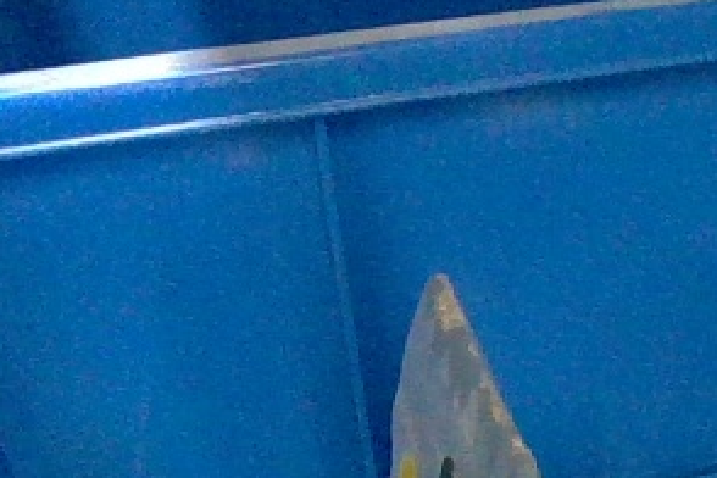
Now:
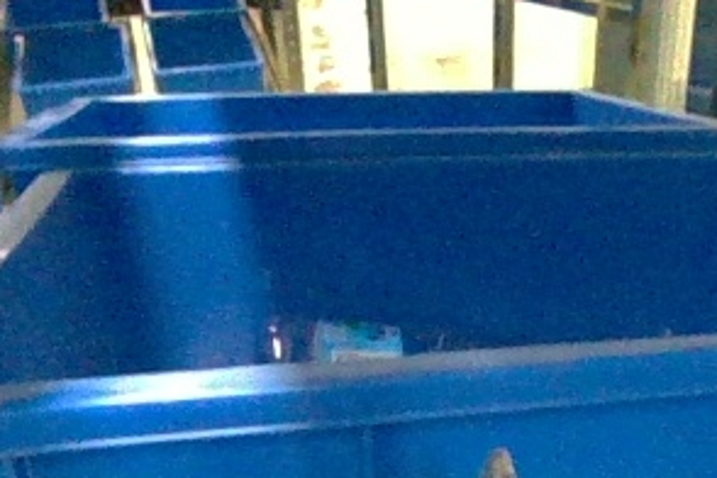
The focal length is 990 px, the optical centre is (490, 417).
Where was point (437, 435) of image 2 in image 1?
[409, 126]
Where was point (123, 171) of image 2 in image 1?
out of view
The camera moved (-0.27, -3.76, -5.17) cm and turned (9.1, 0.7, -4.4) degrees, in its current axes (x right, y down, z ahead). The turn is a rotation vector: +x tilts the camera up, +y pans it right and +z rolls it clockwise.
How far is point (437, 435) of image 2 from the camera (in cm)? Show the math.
Match in image 1: (409, 126)
Lens distortion: small
Without the rotation = (409, 126) rotated by (-9.1, -0.7, 4.4) degrees = (416, 285)
Parallax in y = 285 − 435 = -150 px
Pixels from centre = 285 − 417 = -132 px
Depth = (focal length × move down − pixels from centre × move ahead) / parallax = (990 × (-3.76) − (-132) × (-5.17)) / (-150) = (-3722.4 − 682.44) / (-150) = -4404.84 / (-150) = 29.4 cm
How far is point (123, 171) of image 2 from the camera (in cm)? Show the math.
Match in image 1: out of view, so can't triangulate
Depth ≈ 55.2 cm
